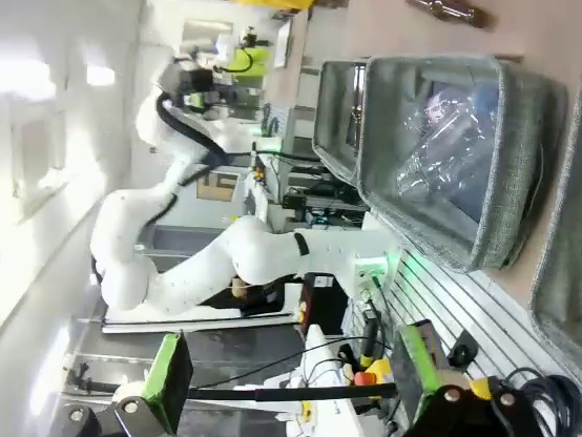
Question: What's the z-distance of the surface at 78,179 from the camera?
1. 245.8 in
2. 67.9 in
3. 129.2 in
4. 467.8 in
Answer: 3.

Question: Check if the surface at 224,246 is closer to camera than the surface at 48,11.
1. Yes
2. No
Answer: 1.

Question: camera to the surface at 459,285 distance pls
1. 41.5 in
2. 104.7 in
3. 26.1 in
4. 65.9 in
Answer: 3.

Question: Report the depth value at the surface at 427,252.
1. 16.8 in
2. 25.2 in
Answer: 1.

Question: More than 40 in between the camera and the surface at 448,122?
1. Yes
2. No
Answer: 2.

